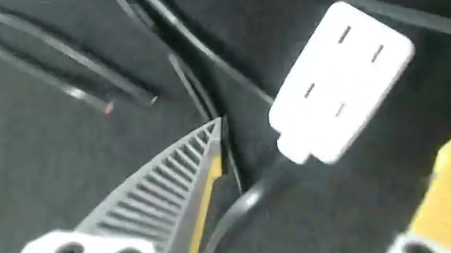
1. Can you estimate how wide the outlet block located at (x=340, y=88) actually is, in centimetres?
3 centimetres.
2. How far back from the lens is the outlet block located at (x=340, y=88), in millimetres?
131 millimetres.
